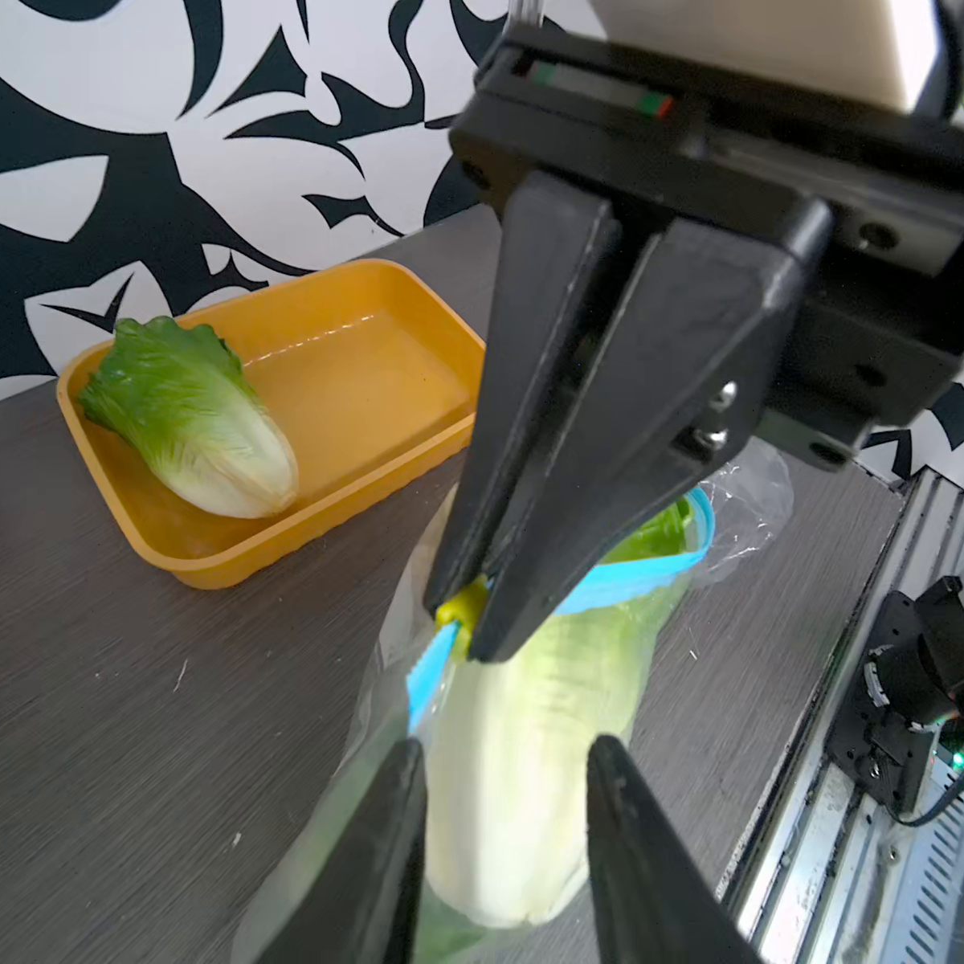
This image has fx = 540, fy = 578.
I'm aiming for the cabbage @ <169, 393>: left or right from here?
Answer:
Left
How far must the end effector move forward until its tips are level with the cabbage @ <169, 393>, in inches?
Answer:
13.1in
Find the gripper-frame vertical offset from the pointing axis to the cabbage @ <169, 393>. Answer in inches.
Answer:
Down 2.1in
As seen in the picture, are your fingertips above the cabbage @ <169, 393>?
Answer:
No
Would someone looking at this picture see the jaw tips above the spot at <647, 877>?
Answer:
Yes
